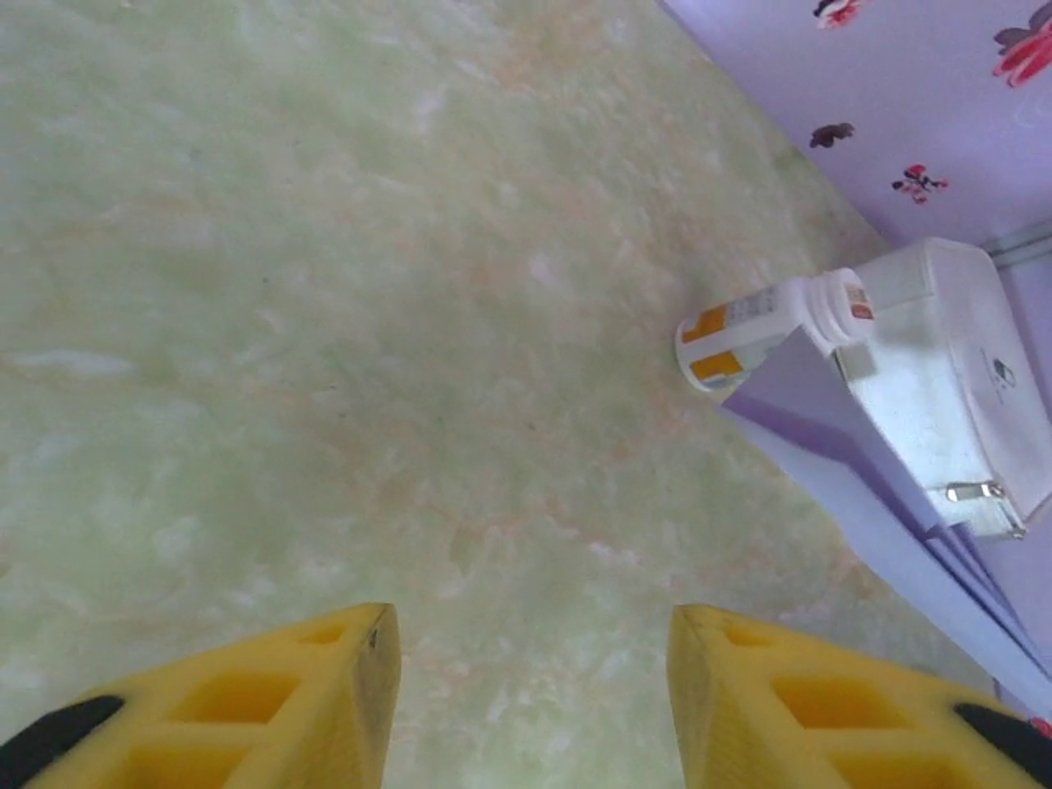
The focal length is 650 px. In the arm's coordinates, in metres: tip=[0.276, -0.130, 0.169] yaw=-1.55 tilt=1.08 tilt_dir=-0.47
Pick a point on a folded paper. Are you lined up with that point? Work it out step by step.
Folded paper: pixel (855, 469)
Where the gripper would land if lowered vertically: (211, 622)
Gap right in the image: about 0.199 m
Gap up in the image: about 0.064 m
Image right, in the arm's axes = (cos(yaw), sin(yaw)) = (cos(-1.55), sin(-1.55)) = (0.021, -1.000)
Image up, in the arm's axes = (-sin(yaw), cos(yaw)) = (1.000, 0.021)
Move = gap right * image right + gap up * image up = 0.199 * (0.021, -1.000) + 0.064 * (1.000, 0.021) = (0.068, -0.198) m
Goal = tip + move = (0.276, -0.130) + (0.068, -0.198) = (0.344, -0.328) m
Length of the move = sqrt(0.068^2 + (-0.198)^2) = 0.209 m
Lined up (within 0.02 m)? 0.209 >= 0.02, so no
